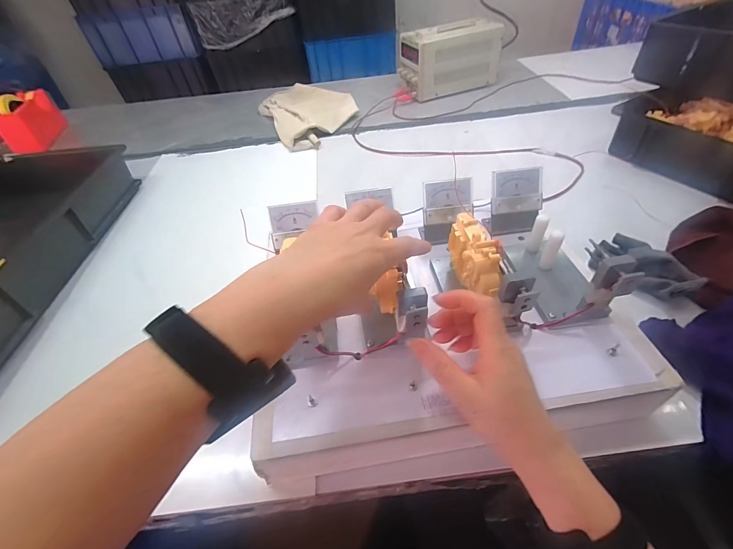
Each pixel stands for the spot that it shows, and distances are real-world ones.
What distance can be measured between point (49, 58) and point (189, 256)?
2184 mm

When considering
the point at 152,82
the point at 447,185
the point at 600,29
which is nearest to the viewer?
the point at 447,185

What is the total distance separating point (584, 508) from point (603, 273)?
0.201 metres

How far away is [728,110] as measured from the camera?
2.171 ft

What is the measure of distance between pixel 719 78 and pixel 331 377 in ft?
2.928

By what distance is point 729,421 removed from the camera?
0.358m

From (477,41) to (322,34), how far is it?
3.960ft

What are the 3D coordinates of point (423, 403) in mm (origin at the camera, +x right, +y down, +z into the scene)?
(53, 120, 322)

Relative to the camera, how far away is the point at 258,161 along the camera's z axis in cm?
81.0

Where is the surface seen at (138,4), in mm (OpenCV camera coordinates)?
(-1051, -1245, 1590)

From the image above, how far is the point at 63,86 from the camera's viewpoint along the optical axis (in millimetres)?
1963

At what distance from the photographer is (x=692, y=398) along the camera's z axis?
0.377 metres

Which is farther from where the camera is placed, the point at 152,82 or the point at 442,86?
the point at 152,82

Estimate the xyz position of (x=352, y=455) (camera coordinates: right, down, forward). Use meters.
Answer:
(-0.014, 0.176, 0.335)

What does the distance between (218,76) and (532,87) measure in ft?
5.171

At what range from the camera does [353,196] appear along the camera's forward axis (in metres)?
0.435

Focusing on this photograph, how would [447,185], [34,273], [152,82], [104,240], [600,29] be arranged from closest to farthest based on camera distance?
1. [447,185]
2. [34,273]
3. [104,240]
4. [600,29]
5. [152,82]

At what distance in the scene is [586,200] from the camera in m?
0.658

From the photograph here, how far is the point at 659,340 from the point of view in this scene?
0.405 meters

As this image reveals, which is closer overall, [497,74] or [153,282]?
[153,282]

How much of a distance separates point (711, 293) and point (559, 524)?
1.336ft

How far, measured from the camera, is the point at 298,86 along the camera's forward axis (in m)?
1.114

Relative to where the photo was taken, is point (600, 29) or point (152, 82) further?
point (152, 82)
